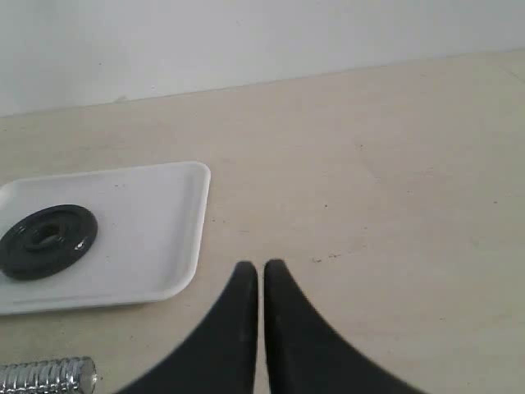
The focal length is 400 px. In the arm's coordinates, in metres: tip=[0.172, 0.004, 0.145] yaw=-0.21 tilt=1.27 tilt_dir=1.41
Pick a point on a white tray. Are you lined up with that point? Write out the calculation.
White tray: pixel (148, 208)
Spot straight below the gripper: below the picture
Error right in the picture ≈ -0.138 m
Error up in the picture ≈ 0.246 m
Picture right, in the arm's axes = (cos(yaw), sin(yaw)) = (cos(-0.21), sin(-0.21)) = (0.978, -0.208)
Picture up, in the arm's axes = (-sin(yaw), cos(yaw)) = (0.208, 0.978)
Move = error right × picture right + error up × picture up = -0.138 × (0.978, -0.208) + 0.246 × (0.208, 0.978) = (-0.084, 0.269) m
New position = tip + move = (0.172, 0.004) + (-0.084, 0.269) = (0.088, 0.273) m
Distance to move = √((-0.084)² + 0.269²) = 0.282 m
Lined up (within 0.02 m)? 0.282 ≥ 0.02, so no
